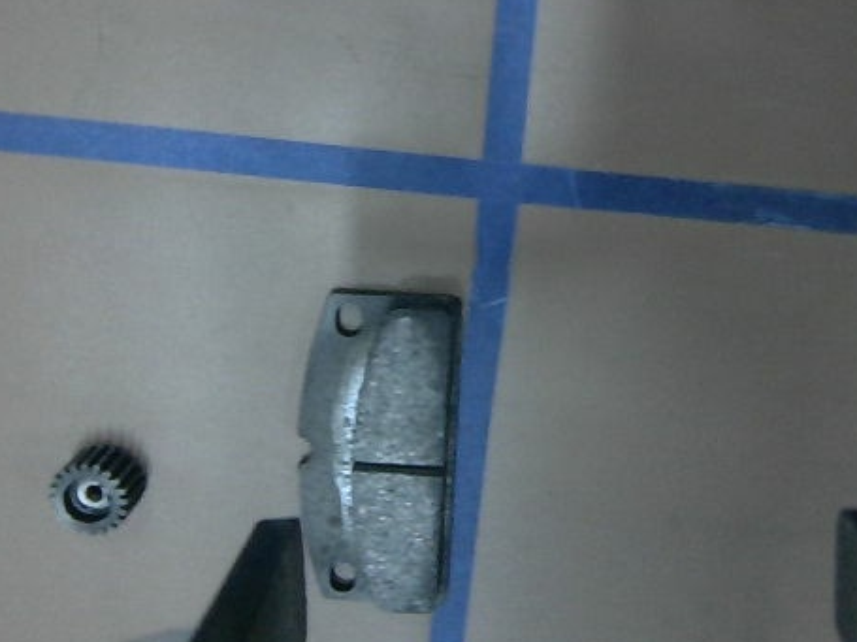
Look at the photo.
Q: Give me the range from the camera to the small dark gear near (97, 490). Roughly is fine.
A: Roughly 24cm.
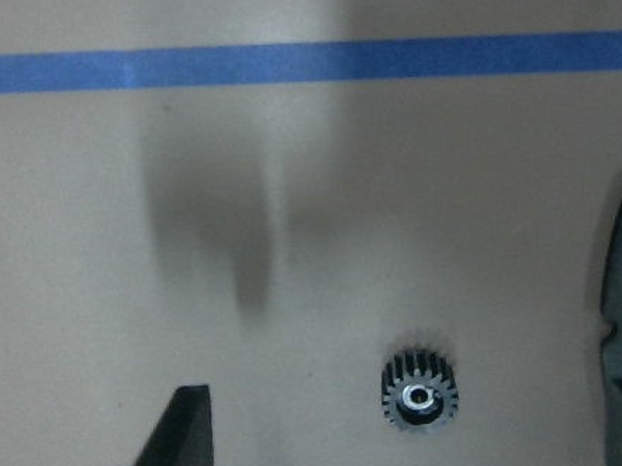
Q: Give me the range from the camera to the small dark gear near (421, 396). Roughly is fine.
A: Roughly 19cm.
